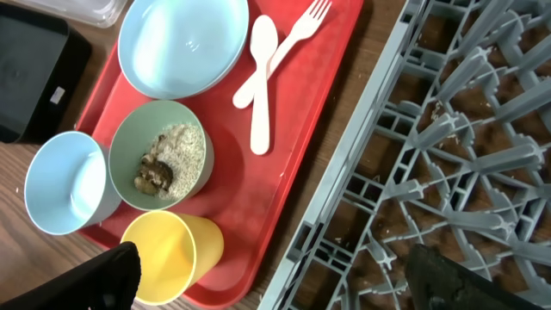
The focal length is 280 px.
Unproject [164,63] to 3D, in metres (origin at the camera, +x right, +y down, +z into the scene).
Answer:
(-0.143, -0.119, 0.365)

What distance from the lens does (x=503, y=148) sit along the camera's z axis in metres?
0.26

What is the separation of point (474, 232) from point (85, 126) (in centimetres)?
46.7

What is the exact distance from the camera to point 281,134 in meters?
0.31

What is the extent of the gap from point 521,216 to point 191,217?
0.29m

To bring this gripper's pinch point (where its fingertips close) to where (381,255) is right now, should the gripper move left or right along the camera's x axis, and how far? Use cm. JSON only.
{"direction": "right", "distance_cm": 9.0}

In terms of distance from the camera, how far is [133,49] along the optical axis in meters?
0.37

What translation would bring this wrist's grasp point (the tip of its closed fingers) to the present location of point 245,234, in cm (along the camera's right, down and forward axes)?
(-2.9, 5.2, 20.6)

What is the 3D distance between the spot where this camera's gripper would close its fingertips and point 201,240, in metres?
0.17

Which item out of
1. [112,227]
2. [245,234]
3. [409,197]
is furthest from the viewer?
[112,227]

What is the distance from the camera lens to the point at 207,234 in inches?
10.47

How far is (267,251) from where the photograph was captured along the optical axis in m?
0.29

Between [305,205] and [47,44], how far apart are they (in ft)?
1.52

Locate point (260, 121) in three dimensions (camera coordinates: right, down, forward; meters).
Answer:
(-0.014, -0.036, 0.308)

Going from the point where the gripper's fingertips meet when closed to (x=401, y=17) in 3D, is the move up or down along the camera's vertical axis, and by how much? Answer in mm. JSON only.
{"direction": "up", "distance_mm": 135}

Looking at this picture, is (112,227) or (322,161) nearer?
(322,161)

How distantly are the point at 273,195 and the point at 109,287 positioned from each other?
0.747 ft

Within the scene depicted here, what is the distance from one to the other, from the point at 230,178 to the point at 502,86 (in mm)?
288

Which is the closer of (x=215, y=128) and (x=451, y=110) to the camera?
(x=451, y=110)

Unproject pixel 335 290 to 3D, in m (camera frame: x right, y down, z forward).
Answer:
(0.058, 0.127, 0.258)

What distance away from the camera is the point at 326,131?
0.30m

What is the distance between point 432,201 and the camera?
0.26 meters

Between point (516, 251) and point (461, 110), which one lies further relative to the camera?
point (461, 110)

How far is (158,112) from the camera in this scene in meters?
0.31

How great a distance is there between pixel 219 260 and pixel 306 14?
0.963ft

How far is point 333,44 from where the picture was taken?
0.31 meters

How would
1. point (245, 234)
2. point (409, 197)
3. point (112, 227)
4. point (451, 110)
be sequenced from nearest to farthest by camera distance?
point (409, 197), point (451, 110), point (245, 234), point (112, 227)
